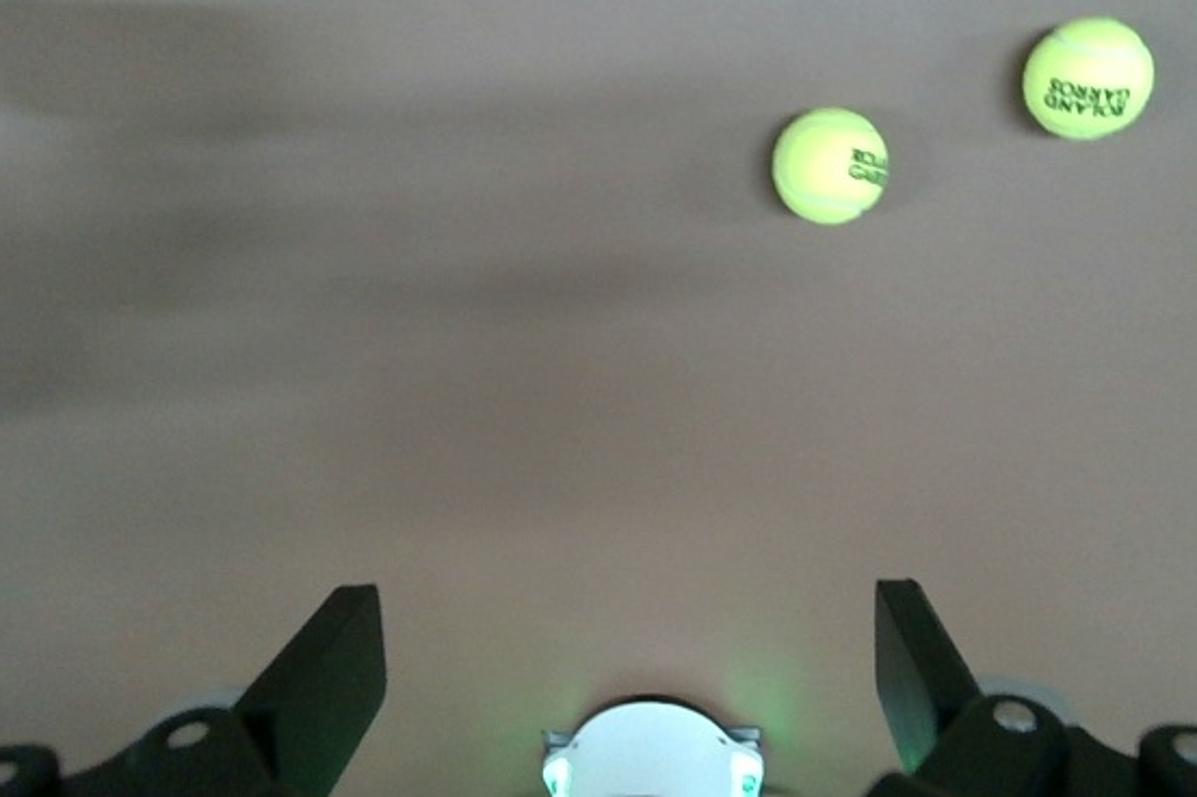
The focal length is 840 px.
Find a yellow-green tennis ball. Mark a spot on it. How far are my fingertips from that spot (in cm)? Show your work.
Where the fingertips would meet: pixel (629, 596), depth ≈ 16.4 cm
Yellow-green tennis ball: pixel (1092, 72), depth ≈ 46.2 cm
Forward = object depth - fingertip depth = 46.2 - 16.4 = 29.8 cm
Right of the fingertips ≈ 23.7 cm
Down from the fingertips ≈ -18.1 cm
Distance = sqrt(forward^2 + right^2 + down^2) = sqrt(29.8^2 + 23.7^2 + (-18.1)^2) = 42.2 cm
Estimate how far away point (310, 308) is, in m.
0.58
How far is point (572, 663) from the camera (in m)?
0.69
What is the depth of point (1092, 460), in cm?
61.4
